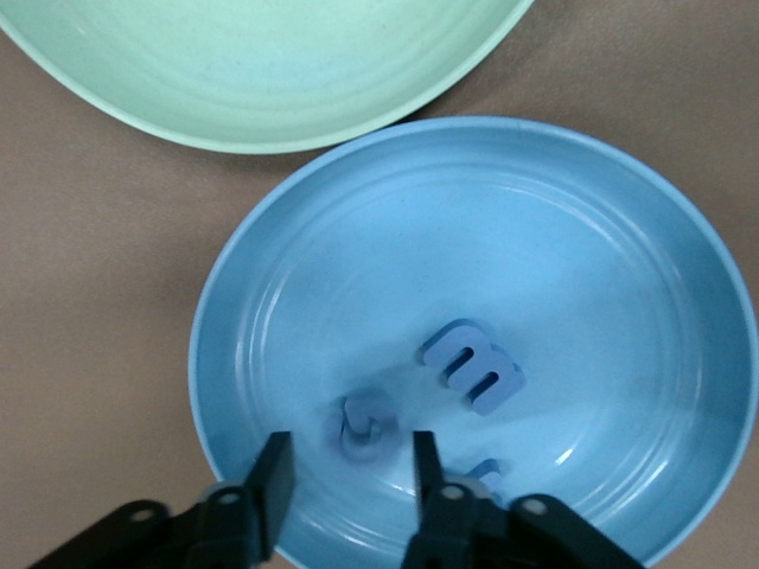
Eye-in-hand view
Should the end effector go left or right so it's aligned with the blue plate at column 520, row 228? right
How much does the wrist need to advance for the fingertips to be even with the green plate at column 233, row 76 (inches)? The green plate at column 233, row 76 is 0.4 inches ahead.
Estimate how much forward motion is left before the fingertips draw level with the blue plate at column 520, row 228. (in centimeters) I'd say 1.1 centimeters.
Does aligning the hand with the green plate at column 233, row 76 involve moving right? no
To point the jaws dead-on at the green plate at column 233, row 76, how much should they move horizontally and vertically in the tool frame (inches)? Go 1.6 inches to the left and 5.2 inches up.
